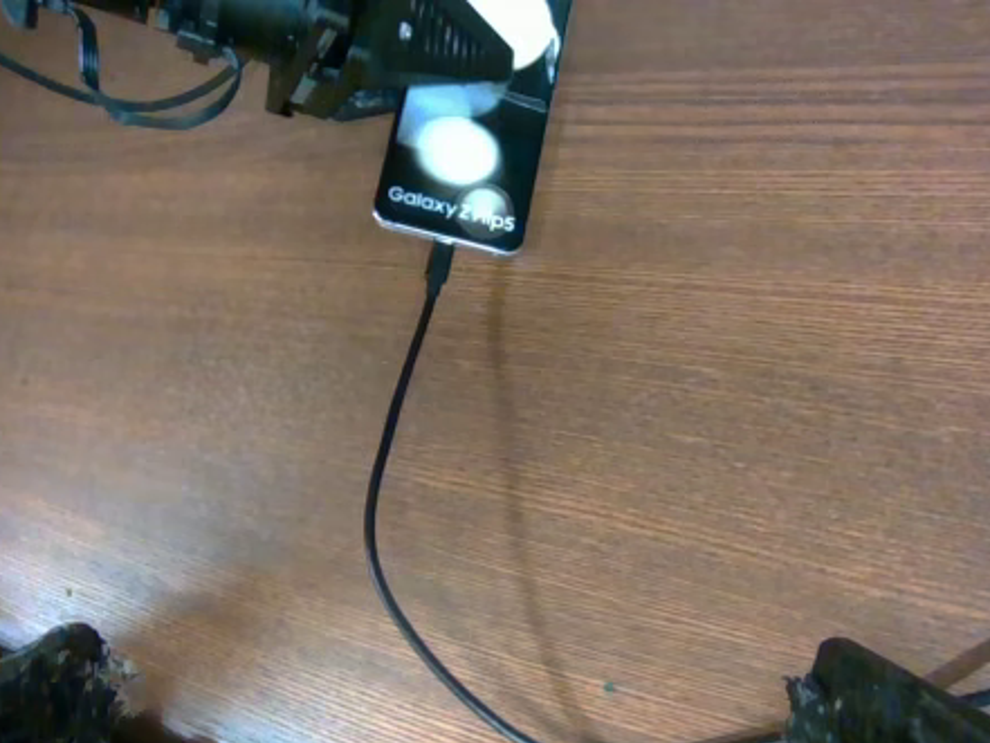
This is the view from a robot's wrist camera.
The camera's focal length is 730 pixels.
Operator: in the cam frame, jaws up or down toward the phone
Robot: up
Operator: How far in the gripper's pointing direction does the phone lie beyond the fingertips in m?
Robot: 0.299 m
